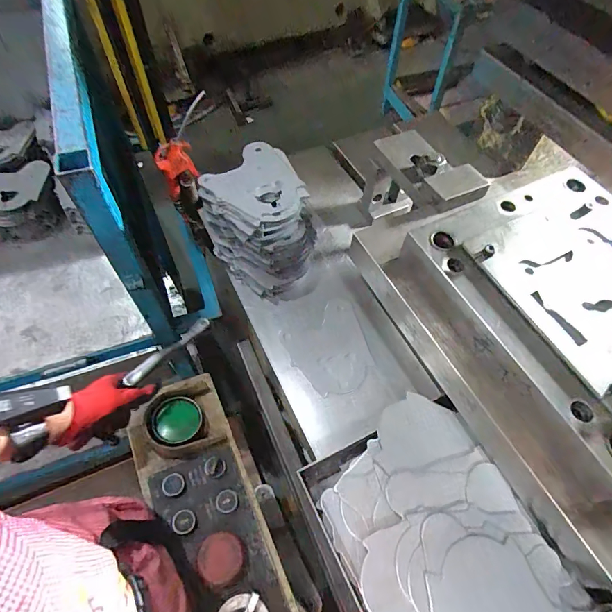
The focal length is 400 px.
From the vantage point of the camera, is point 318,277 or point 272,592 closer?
point 272,592

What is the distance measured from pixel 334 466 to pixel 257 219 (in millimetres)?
339

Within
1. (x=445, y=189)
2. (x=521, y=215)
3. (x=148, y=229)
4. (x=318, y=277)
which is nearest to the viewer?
(x=521, y=215)

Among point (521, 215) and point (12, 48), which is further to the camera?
point (12, 48)

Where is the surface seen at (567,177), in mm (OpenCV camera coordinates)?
(356, -175, 541)

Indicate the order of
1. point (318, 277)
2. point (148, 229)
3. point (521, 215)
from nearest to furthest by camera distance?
point (521, 215)
point (318, 277)
point (148, 229)

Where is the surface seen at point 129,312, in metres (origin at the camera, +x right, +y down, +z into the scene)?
(-0.369, 0.014, 0.829)

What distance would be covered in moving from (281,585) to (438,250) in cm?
47.5

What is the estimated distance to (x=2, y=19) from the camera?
864mm

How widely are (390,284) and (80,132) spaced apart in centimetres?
43.7

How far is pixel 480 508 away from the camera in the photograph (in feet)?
1.35

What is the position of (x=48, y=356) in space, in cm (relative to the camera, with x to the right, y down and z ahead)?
(-50.5, 9.9, 77.7)

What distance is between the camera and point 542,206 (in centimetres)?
49.8

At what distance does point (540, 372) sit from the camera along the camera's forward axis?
1.268ft

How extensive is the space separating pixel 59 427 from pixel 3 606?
0.985ft

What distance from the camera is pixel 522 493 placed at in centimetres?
42.6

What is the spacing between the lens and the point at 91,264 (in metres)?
0.89

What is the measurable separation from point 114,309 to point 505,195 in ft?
2.46

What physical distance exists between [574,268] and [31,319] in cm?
94.0

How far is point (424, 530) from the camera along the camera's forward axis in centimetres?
40.8

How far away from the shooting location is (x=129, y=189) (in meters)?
1.48

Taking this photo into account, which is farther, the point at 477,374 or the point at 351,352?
the point at 351,352

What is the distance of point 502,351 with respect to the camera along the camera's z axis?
408 mm
